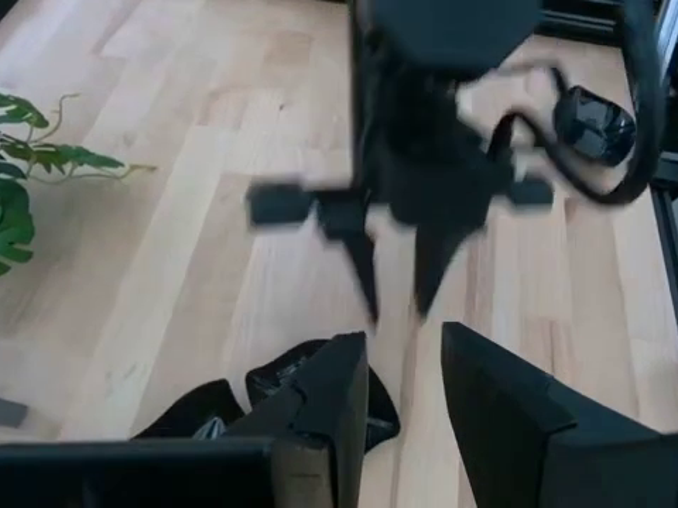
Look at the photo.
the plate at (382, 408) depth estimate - 327 millimeters
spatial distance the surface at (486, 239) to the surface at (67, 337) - 355 millimeters
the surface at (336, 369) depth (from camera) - 80 millimeters
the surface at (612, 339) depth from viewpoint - 369 millimeters
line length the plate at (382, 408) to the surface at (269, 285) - 135 millimeters
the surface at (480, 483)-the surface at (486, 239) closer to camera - the surface at (480, 483)
